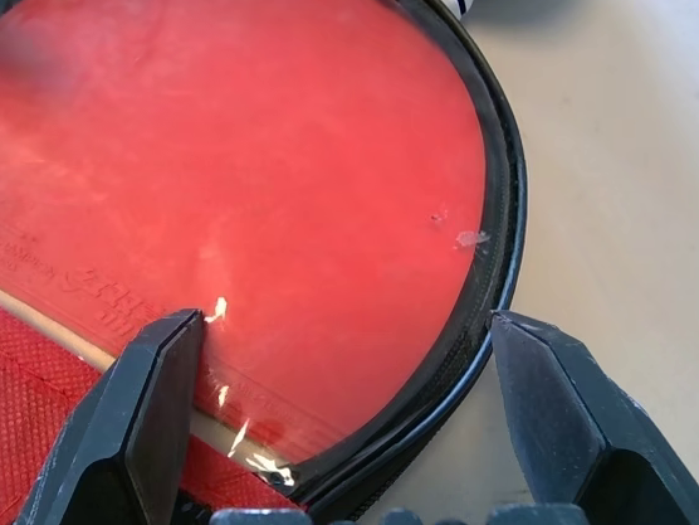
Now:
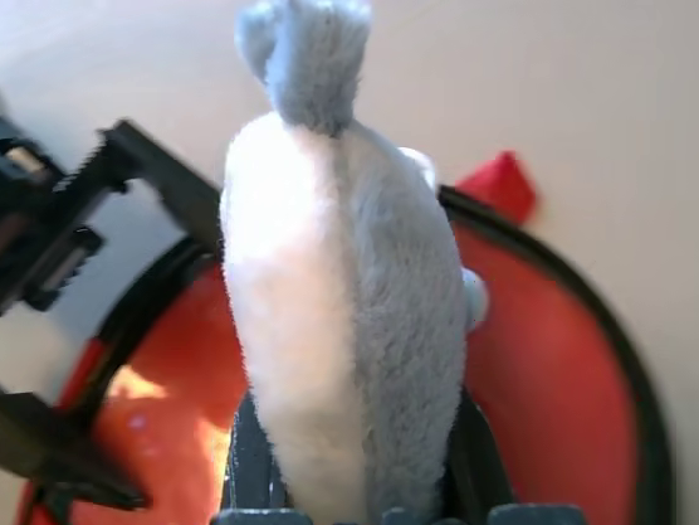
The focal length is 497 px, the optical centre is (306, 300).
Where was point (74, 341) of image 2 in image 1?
out of view
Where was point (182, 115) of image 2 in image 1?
out of view
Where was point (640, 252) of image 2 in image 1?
out of view
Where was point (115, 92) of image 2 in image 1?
out of view
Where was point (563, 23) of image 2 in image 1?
out of view
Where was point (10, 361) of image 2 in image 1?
out of view
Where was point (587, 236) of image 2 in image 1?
out of view
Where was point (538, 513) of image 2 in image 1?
on the gripper
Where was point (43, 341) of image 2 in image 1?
out of view
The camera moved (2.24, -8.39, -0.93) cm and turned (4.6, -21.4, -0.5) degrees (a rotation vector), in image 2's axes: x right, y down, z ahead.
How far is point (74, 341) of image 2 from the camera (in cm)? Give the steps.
Match in image 1: out of view, so can't triangulate
Depth ~ 18.6 cm
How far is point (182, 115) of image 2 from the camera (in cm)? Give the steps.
Match in image 1: out of view, so can't triangulate
Depth ~ 21.2 cm
